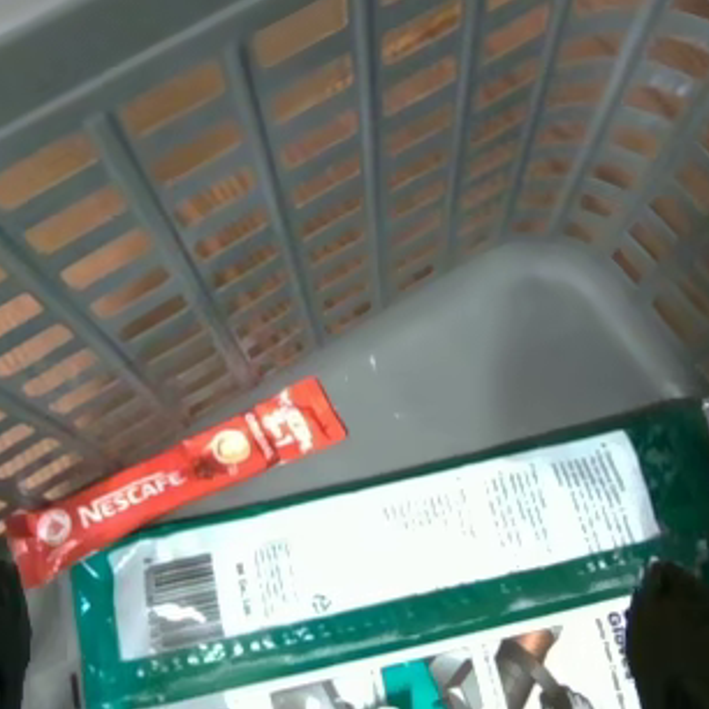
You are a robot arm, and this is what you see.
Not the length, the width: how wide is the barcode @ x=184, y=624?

1.2 inches

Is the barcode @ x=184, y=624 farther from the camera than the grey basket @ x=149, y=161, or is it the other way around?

the barcode

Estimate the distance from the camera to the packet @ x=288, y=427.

14.2 inches

